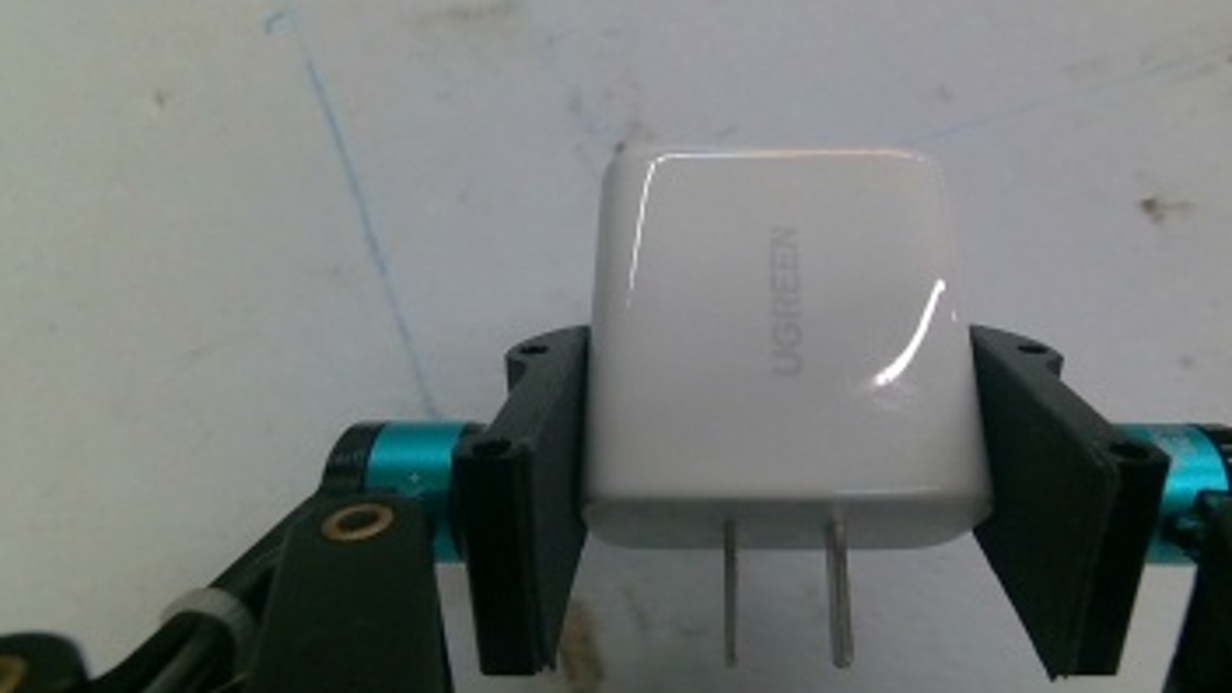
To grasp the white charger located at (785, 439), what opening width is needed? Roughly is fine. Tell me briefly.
2 in or so.

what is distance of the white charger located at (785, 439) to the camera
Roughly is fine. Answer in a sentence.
It's 4 in away.

